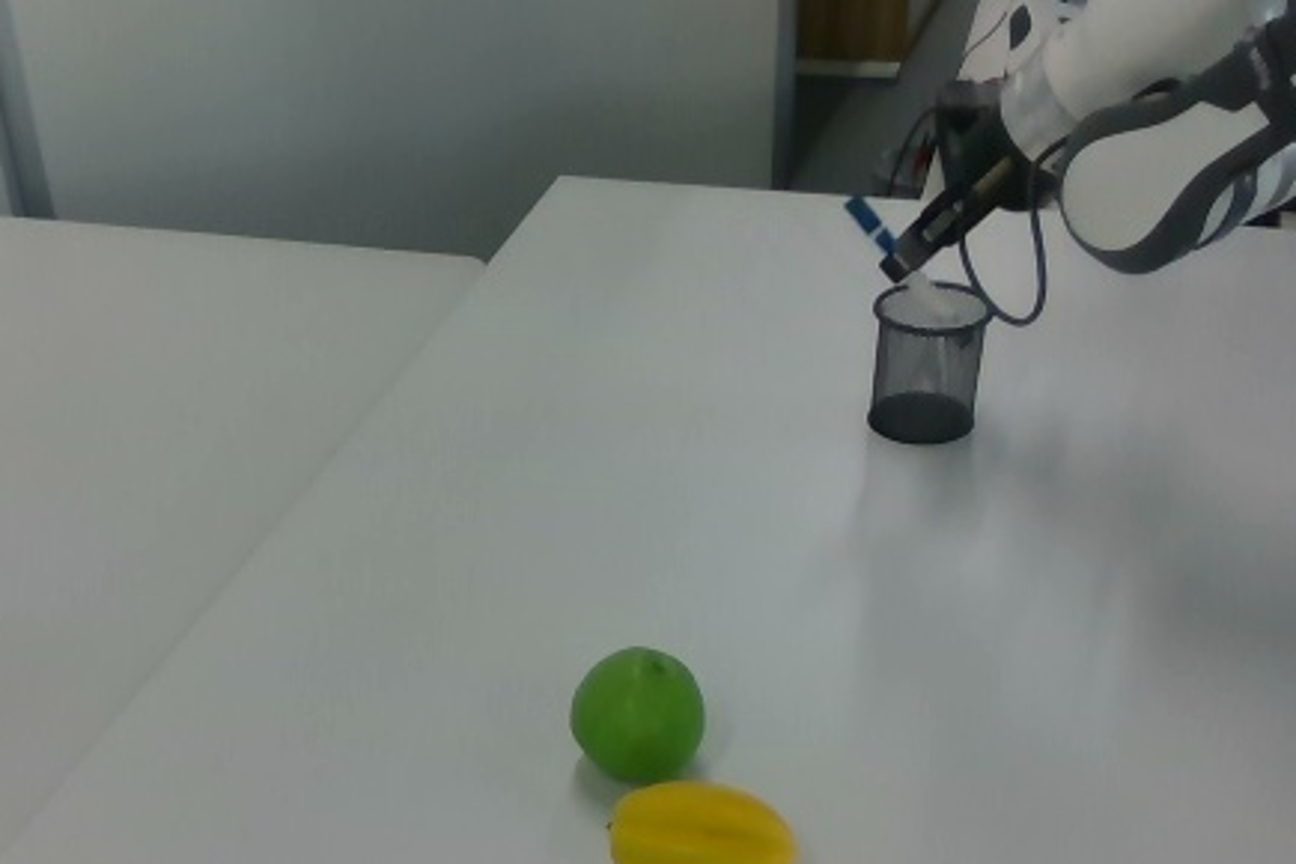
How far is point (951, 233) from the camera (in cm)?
133.1
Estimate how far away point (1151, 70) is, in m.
1.122
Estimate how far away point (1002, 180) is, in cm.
125.0
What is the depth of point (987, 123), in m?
1.247
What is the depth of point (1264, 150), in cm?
101.0
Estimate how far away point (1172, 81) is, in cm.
112.8
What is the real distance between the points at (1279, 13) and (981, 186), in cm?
22.6
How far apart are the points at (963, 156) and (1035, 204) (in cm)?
6.0
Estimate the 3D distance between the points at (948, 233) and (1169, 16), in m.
0.259
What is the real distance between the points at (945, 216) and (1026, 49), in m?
0.124
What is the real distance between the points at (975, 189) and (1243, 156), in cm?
26.6
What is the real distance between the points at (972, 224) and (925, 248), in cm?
4.3
